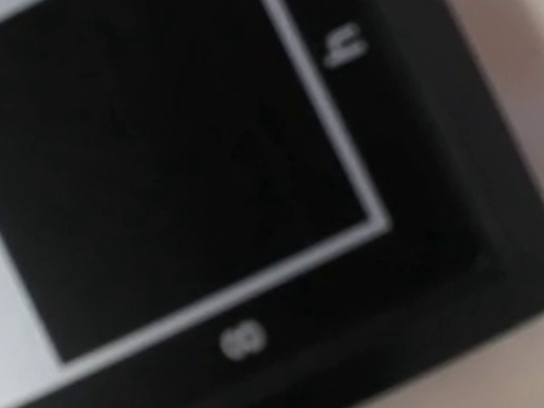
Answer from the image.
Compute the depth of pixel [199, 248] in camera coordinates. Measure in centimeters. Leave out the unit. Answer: 8.0
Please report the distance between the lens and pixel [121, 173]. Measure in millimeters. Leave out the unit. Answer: 79
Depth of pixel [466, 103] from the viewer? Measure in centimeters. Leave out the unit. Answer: 7.9
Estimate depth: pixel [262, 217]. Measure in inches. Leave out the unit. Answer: 3.1
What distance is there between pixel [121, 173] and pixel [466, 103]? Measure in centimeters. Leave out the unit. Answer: 3.2
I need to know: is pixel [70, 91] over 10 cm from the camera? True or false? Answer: false
